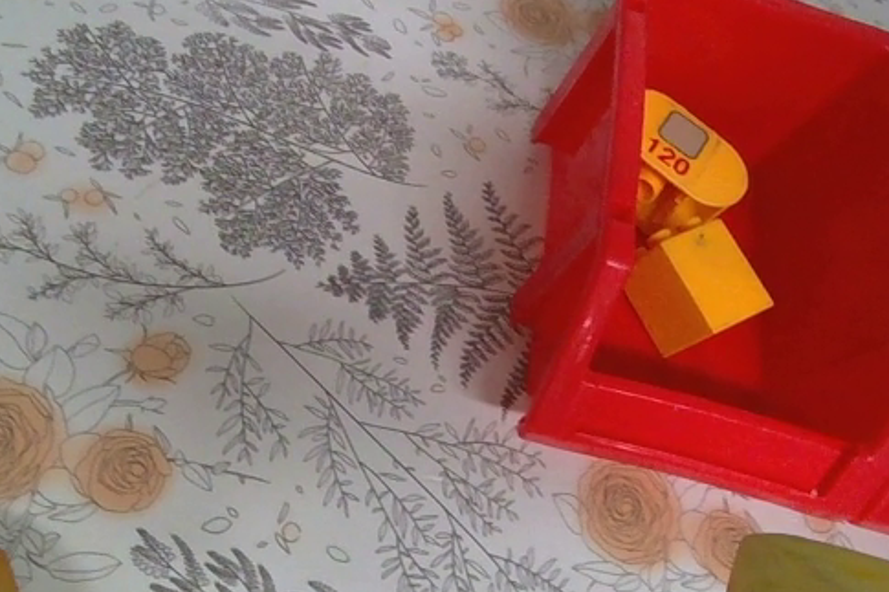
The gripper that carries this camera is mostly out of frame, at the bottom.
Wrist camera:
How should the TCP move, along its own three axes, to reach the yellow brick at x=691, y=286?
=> 11.9 cm to the right / 3.2 cm down / 16.9 cm forward
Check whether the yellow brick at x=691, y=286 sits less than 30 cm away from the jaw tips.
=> yes
